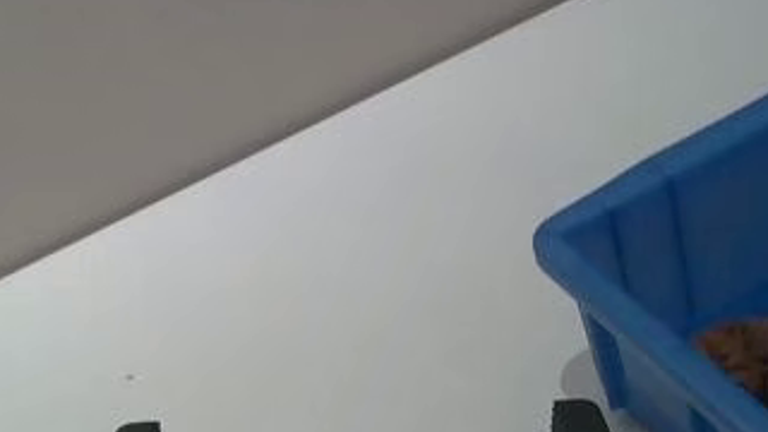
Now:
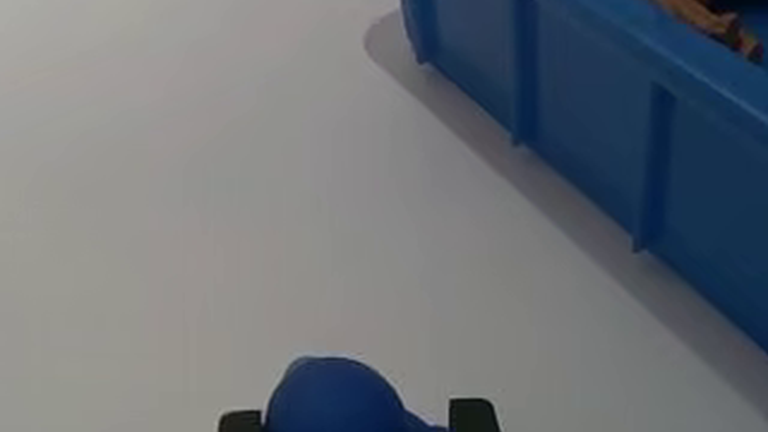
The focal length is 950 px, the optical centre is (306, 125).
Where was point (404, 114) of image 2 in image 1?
out of view
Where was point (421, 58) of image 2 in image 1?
[614, 407]
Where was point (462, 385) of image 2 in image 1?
out of view
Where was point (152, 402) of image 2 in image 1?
out of view
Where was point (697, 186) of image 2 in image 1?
out of view
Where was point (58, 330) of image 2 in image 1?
out of view
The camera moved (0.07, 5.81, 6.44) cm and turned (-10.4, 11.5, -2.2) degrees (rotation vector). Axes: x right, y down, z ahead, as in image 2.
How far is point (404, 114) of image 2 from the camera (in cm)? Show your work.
Same point in image 1: out of view, so can't triangulate
Depth by eye ≈ 27.6 cm
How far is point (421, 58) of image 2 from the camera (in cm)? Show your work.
Same point in image 1: (614, 407)
Lens distortion: small
Without the rotation = (614, 407) rotated by (10.4, -11.5, 2.2) degrees = (399, 226)
Disparity in y = 226 − 58 = 168 px
Pixels from centre = 226 − 125 = 101 px
Depth = (focal length × move down − pixels from centre × move ahead) / disparity = (950 × 5.81 − 101 × 6.44) / 168 = (5519.5 − 650.44) / 168 = 4869.06 / 168 = 29.0 cm
